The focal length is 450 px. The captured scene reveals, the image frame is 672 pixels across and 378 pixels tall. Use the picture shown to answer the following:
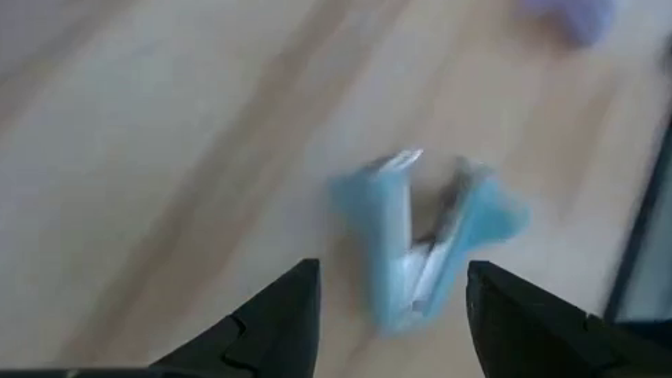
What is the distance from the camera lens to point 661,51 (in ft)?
0.811

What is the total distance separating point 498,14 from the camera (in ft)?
0.599

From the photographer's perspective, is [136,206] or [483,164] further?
[483,164]

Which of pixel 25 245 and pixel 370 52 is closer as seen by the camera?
pixel 25 245

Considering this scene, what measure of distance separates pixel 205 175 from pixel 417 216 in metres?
0.073

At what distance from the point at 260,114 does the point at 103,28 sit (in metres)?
0.044

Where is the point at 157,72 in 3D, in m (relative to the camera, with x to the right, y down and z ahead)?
(-0.046, -0.030, 0.117)

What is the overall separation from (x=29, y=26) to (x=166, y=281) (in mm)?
68

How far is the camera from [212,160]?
0.402 ft

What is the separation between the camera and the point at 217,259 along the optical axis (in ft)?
0.399

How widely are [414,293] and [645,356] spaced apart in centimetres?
7.7

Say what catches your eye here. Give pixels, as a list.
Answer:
- pale blue staple remover (422, 241)

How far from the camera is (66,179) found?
0.348 ft

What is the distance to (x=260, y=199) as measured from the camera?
0.422 ft

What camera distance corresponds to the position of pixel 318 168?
138 mm

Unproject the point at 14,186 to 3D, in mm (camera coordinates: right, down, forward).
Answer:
(-72, -1, 101)

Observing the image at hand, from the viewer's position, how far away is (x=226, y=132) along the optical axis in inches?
4.92

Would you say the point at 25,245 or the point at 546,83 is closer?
the point at 25,245
